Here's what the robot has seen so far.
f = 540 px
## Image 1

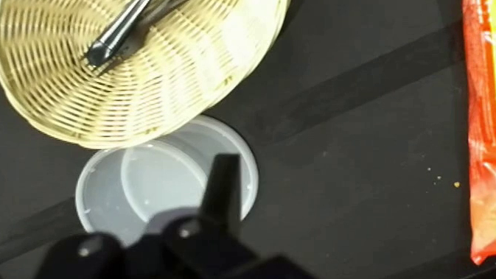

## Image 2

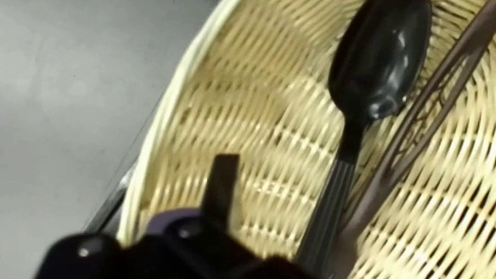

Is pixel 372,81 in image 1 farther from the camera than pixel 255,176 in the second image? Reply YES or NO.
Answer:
YES.
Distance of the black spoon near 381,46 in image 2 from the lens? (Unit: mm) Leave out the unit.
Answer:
187
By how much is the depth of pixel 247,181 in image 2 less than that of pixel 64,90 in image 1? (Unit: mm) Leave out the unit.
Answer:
187
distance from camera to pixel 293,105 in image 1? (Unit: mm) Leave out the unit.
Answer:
447
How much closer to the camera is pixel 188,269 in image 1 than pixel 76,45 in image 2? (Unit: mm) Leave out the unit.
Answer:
946
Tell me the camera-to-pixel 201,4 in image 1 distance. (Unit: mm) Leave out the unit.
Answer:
409
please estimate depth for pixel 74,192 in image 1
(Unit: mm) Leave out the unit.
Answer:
505
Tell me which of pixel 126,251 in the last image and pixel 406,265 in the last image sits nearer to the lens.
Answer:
pixel 126,251 in the last image
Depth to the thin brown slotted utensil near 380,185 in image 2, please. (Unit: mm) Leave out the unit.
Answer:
206
